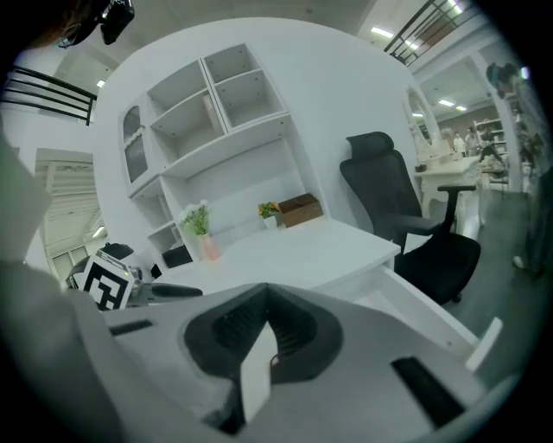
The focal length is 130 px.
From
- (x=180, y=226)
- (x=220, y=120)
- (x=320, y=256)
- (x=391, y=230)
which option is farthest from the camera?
(x=180, y=226)

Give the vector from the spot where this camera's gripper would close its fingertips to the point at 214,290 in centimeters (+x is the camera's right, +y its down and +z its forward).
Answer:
(-15.0, 14.2, 22.1)

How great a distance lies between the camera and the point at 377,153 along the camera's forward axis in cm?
63.8

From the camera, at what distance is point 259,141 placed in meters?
0.671

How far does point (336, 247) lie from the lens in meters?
0.324

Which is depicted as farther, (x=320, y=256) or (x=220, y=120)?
(x=220, y=120)

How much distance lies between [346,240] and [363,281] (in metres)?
0.122

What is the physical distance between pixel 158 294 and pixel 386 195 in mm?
1044

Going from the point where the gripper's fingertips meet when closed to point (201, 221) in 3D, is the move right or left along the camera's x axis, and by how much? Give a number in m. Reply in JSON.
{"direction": "left", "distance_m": 0.324}

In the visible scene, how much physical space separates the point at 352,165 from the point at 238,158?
2.233ft

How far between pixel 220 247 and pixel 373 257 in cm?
74.8

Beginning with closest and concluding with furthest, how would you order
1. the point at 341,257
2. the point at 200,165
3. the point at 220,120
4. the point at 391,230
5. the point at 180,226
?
the point at 341,257 < the point at 391,230 < the point at 220,120 < the point at 180,226 < the point at 200,165

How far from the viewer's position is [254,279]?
326 millimetres

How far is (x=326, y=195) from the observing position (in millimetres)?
787

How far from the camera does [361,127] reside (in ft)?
2.268

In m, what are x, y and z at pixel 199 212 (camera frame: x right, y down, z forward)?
(-0.349, -0.043, 0.592)

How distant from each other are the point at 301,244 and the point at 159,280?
72.6 cm

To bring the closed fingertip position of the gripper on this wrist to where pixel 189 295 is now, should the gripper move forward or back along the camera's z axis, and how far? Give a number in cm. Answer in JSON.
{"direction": "forward", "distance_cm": 9.9}

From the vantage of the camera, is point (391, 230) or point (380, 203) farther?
point (380, 203)

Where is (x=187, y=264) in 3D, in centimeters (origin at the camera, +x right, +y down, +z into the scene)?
(-45.7, 23.9, 63.5)

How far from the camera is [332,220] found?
53.4 cm

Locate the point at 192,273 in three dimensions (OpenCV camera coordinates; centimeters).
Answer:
(-33.9, 22.8, 49.5)

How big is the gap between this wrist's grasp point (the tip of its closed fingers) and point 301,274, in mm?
199

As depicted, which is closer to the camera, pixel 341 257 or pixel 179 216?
pixel 341 257

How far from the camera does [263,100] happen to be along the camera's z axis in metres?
0.654

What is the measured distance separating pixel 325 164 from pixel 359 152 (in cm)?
21.9

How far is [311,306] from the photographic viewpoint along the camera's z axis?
0.216 feet
